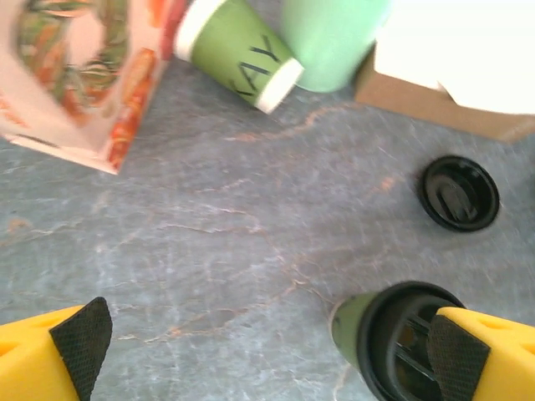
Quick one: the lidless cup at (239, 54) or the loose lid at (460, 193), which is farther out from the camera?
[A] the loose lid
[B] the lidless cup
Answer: [A]
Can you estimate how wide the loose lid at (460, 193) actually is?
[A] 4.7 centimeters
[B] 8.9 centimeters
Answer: [B]
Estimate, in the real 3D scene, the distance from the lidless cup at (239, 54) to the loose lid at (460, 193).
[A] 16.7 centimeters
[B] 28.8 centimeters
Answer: [B]
